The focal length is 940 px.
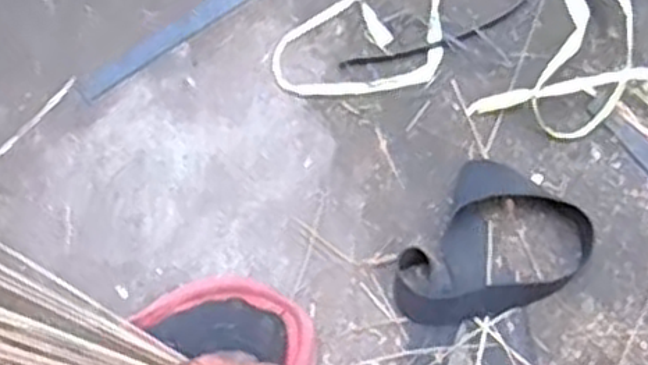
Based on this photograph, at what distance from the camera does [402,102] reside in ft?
1.955

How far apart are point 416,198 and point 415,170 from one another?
1.8 centimetres

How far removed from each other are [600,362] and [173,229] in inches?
10.76

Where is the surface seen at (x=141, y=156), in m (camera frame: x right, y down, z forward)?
(-0.116, -0.016, 0.600)

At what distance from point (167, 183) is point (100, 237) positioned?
5.3 cm

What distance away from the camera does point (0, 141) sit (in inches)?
23.75

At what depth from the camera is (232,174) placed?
59.8cm

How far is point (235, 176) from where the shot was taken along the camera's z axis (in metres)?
0.597

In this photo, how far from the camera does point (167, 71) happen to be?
61.0cm

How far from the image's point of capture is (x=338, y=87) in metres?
0.602

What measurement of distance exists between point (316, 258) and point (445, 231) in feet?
0.267

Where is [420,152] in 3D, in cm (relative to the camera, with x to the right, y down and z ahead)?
(6.1, -1.9, 58.9)

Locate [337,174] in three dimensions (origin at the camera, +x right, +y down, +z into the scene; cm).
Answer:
(0.8, -0.5, 59.3)

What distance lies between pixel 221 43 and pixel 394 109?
121 mm

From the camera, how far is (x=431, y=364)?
1.843 feet

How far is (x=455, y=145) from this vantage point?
588mm

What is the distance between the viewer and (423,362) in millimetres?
561

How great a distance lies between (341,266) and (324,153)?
0.073m
